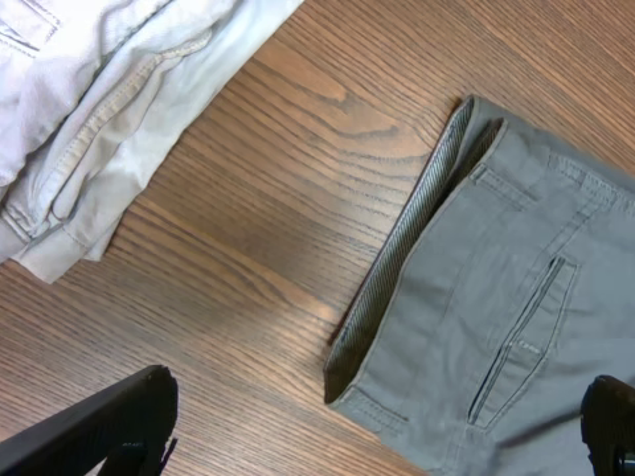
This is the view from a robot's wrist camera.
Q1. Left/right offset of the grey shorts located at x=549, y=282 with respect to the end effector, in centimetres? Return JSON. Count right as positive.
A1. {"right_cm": 12.3}

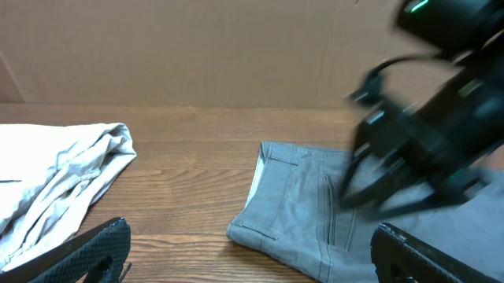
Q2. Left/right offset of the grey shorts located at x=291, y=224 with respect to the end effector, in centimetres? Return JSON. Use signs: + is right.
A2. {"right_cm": 4.6}

